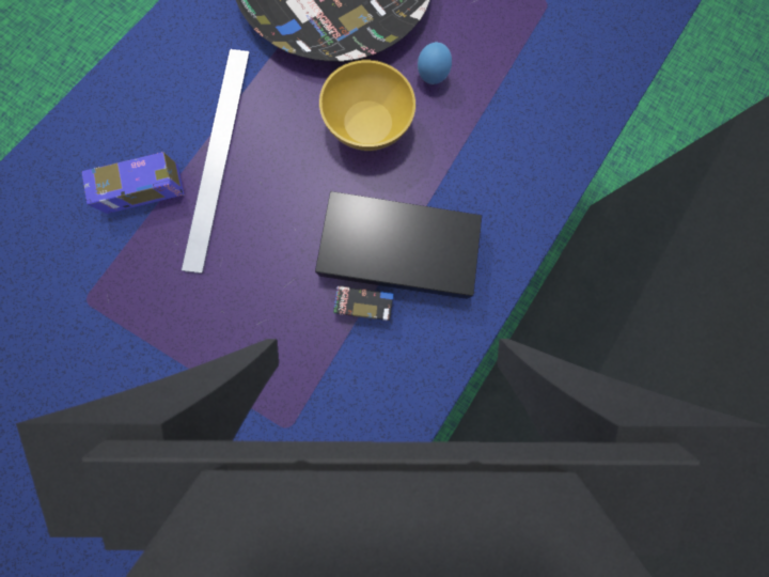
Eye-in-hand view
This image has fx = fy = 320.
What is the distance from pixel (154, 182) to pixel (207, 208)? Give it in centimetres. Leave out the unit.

5.8

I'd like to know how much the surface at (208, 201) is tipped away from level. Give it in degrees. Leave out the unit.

0

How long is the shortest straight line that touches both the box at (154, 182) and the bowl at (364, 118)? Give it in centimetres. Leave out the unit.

18.4

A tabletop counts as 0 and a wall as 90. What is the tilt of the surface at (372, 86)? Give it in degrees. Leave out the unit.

48

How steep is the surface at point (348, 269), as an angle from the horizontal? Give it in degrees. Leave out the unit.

1

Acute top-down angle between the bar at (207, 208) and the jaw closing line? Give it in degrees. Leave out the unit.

84

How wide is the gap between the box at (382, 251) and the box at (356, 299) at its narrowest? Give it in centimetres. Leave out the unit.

1.0

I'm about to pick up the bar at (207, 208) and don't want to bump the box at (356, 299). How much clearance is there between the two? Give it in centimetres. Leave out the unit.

15.8

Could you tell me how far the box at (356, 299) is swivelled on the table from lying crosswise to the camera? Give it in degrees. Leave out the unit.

7

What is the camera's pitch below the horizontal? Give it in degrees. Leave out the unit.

81

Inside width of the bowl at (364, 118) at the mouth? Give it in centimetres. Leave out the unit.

10.6

